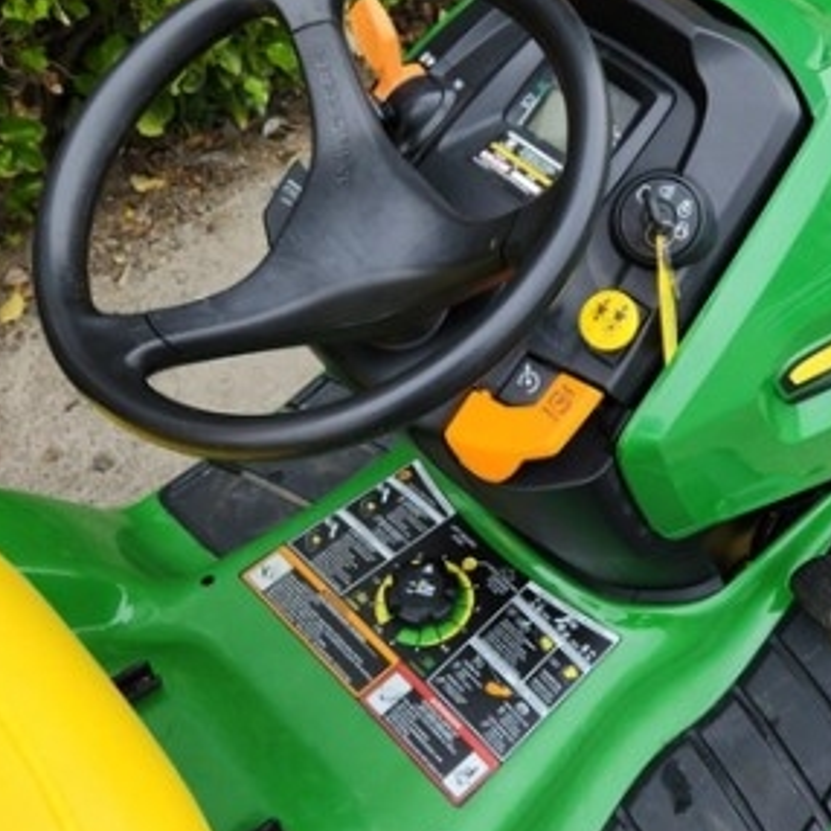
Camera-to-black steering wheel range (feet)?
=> 4.4
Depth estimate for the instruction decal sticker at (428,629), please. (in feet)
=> 5.3
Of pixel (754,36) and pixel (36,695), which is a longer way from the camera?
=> pixel (754,36)
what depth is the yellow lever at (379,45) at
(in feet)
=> 5.1
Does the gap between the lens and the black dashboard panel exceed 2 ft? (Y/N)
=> Y
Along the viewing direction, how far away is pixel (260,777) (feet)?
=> 5.1
